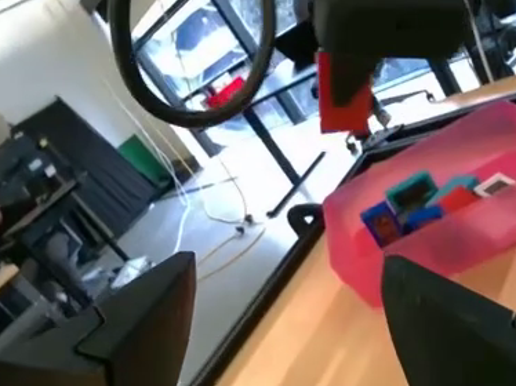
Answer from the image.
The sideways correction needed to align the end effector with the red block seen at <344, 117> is 2.2 inches right.
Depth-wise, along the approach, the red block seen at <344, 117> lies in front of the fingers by 8.0 inches.
